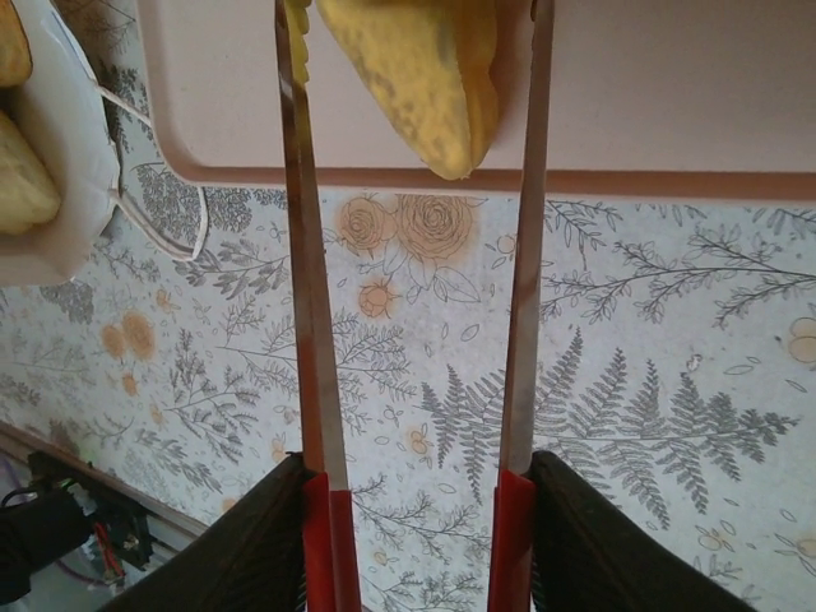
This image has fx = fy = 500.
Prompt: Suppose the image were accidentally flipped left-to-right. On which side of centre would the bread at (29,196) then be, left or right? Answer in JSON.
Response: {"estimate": "right"}

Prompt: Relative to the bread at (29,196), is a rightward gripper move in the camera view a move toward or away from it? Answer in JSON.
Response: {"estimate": "away from"}

